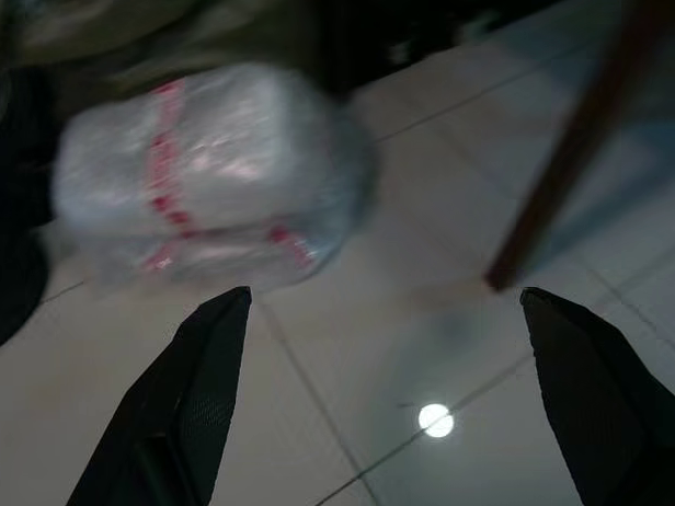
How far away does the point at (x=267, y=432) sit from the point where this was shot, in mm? Roughly 771mm.
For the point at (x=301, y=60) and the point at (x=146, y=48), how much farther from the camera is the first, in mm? The point at (x=301, y=60) is 174mm farther back.
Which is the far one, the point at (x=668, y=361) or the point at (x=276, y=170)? The point at (x=668, y=361) is more distant.
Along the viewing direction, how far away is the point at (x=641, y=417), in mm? The point at (x=641, y=417) sits about 69mm away.
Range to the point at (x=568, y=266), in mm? It's 898mm away.
